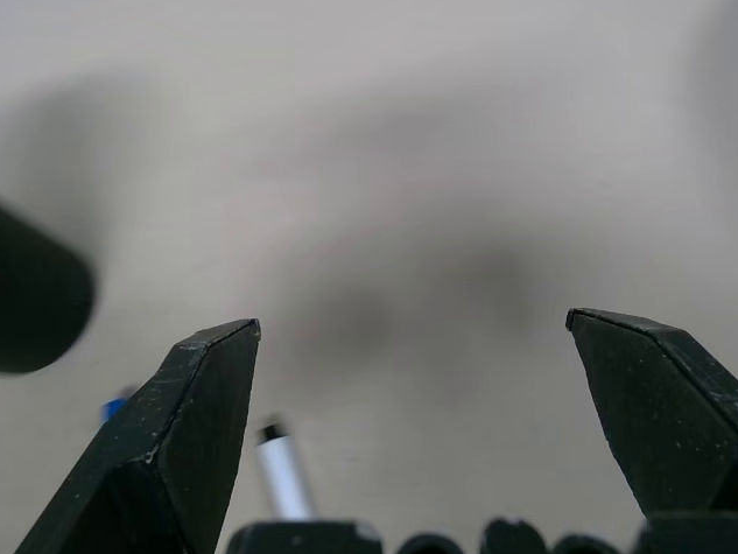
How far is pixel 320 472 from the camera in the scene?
14.9 centimetres

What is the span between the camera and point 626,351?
8.3 cm

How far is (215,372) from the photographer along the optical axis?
0.250ft

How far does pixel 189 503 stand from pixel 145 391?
0.056ft

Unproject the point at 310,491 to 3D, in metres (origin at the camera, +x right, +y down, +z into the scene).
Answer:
(-0.019, 0.070, 0.148)

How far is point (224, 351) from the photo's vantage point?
8.2 centimetres

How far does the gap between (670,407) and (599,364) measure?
0.023 meters

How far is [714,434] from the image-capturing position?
0.062 metres

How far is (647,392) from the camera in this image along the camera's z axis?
76 millimetres

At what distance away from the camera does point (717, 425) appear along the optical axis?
0.201 ft

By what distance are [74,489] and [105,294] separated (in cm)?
17.2

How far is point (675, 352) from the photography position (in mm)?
73

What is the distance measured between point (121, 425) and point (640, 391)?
0.269ft

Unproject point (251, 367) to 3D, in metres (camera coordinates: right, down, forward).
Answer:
(-0.025, 0.019, 0.098)

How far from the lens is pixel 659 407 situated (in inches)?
2.86

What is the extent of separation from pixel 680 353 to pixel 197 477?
0.077 meters

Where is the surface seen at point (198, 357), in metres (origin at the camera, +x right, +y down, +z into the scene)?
(-0.028, 0.013, 0.074)

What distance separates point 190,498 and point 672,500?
0.235ft
